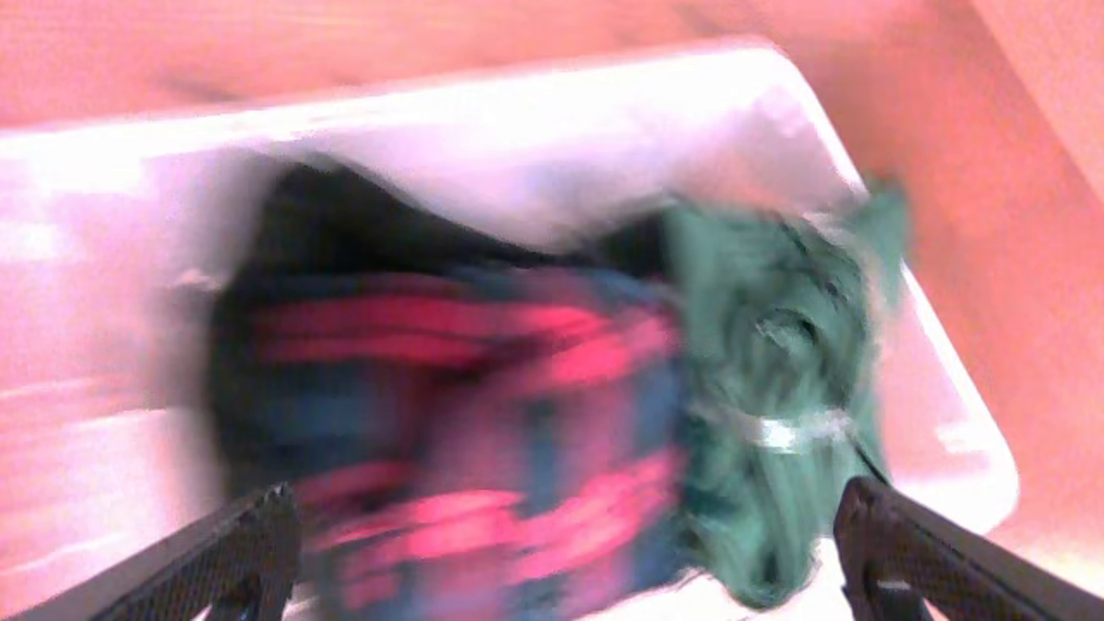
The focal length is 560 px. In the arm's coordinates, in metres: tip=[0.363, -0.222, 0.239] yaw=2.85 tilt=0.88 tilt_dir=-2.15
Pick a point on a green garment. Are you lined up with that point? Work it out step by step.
Green garment: at (771, 283)
Spot straight below the gripper: (447, 519)
Error right in the image ~ 0.131 m
Error up in the image ~ 0.100 m
Image right, in the arm's axes = (cos(yaw), sin(yaw)) = (cos(2.85), sin(2.85)) = (-0.958, 0.287)
Image up, in the arm's axes = (-sin(yaw), cos(yaw)) = (-0.287, -0.958)
Move = error right * image right + error up * image up = 0.131 * (-0.958, 0.287) + 0.100 * (-0.287, -0.958) = (-0.154, -0.058) m
Goal = tip + move = (0.363, -0.222) + (-0.154, -0.058) = (0.209, -0.280) m
Distance to move = sqrt((-0.154)**2 + (-0.058)**2) = 0.165 m
Lined up (within 0.02 m)? 0.165 >= 0.02, so no
